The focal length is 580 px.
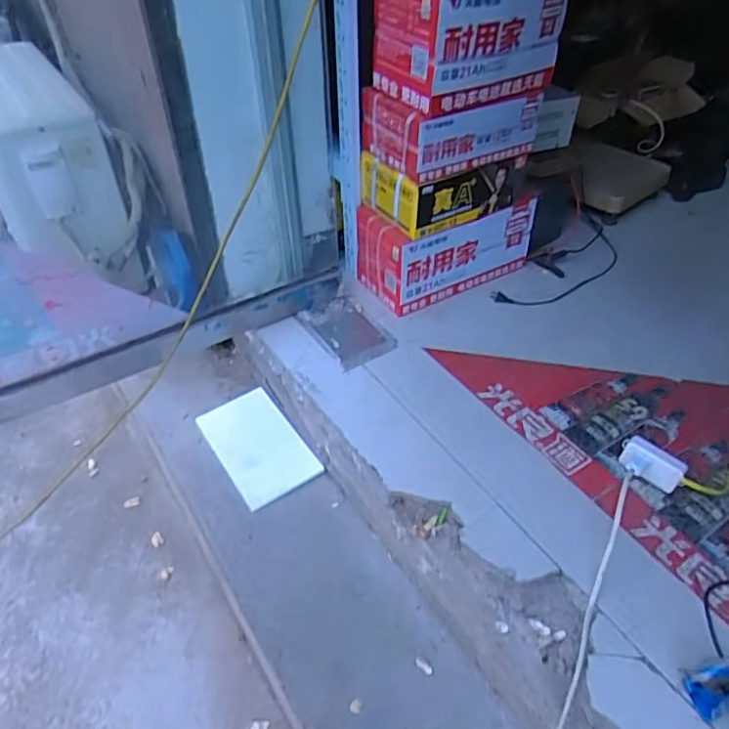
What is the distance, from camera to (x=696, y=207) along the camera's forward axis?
5.544 ft

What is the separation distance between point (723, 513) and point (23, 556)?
4.424 ft

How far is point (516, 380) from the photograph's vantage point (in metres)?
1.186

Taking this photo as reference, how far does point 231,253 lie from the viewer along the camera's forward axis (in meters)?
1.326

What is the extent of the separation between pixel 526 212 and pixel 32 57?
146.1cm

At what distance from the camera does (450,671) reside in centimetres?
93.5

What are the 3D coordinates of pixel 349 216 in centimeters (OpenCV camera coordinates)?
(-3.6, -34.7, 136.4)

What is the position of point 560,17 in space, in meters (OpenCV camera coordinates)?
(0.362, -0.641, 1.074)

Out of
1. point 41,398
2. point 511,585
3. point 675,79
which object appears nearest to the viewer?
point 511,585

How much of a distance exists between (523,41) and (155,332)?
2.942ft

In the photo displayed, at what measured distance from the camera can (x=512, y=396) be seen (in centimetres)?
115.8

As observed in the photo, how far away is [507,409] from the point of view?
1136 millimetres

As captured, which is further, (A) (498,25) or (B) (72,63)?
(B) (72,63)

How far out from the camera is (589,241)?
4.918 ft

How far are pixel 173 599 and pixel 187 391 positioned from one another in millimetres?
501

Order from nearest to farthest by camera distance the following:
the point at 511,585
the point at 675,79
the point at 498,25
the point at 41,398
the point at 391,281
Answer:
the point at 511,585, the point at 498,25, the point at 41,398, the point at 391,281, the point at 675,79

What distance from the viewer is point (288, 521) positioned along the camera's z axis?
1159mm

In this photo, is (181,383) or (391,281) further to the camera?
(181,383)

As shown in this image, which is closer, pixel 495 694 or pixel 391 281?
pixel 495 694

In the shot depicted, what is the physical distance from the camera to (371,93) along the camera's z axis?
1170 mm

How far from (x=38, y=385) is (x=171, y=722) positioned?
0.660m

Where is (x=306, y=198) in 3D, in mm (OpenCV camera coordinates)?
(-140, -400, 1404)

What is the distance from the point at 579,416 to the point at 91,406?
1.222m
